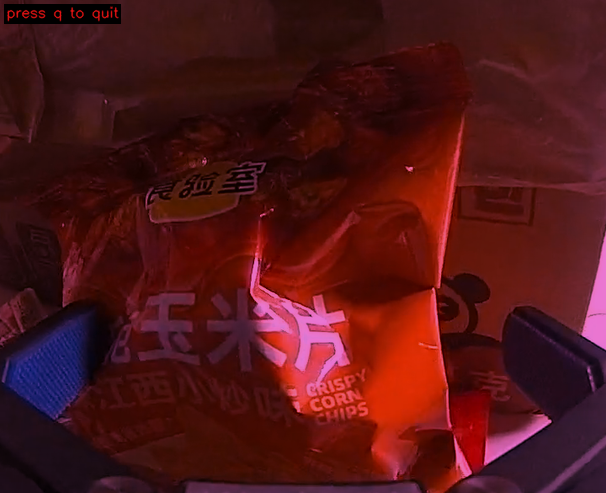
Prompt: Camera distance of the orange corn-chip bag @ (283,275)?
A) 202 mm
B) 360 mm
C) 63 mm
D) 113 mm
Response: D

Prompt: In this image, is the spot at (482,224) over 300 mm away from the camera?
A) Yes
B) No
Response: B

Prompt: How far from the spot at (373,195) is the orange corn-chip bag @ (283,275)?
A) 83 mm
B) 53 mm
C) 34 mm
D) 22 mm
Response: D

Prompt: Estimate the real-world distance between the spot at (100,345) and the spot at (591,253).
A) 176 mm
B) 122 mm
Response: B

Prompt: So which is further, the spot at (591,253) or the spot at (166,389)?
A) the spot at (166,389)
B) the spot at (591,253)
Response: B

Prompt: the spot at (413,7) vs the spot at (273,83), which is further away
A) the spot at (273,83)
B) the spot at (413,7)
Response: A

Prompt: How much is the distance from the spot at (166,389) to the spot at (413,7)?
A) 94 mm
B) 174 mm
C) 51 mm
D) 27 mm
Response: A

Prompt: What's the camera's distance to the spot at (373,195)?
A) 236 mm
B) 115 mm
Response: B

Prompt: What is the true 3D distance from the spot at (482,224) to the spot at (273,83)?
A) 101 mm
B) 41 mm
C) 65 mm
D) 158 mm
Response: C

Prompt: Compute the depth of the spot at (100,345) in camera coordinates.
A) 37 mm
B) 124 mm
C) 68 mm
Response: B

